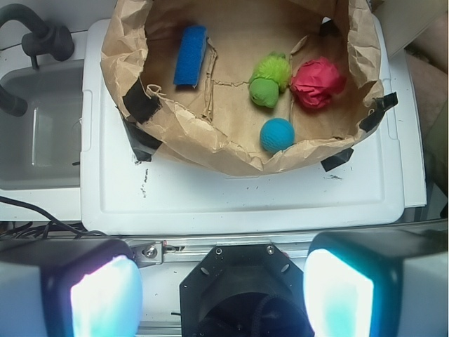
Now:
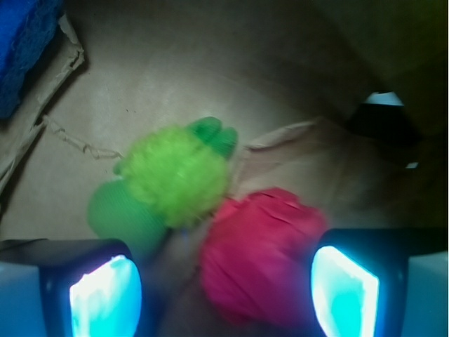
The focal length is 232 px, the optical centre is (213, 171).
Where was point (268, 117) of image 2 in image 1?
[291, 44]
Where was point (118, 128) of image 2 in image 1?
[239, 72]
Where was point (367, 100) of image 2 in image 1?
[324, 21]
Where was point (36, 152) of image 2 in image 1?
[213, 93]
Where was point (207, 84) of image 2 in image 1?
[263, 43]
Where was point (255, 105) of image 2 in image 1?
[284, 42]
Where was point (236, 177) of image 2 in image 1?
[291, 67]
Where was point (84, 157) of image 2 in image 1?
[232, 87]
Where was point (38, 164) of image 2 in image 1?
[216, 97]
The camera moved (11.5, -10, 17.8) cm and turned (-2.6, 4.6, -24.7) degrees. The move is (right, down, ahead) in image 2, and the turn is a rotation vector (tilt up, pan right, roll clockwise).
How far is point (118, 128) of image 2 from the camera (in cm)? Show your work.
Match in image 1: (239, 72)
Lens distortion: small
Without the rotation = (239, 72) rotated by (2.6, -4.6, 24.7) degrees = (263, 77)
Shift in x = 263 - 118 = 145 px
Pixels from centre = 263 - 213 = 50 px
Depth = (focal length * move right - pixels from centre * move ahead) / shift = (232 * 11.5 - 50 * 17.8) / 145 = (2668 - 890) / 145 = 1778 / 145 = 12.3 cm
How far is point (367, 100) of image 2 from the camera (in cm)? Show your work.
Match in image 1: (324, 21)
Lens distortion: too large to triangulate
Depth ≈ 11.4 cm
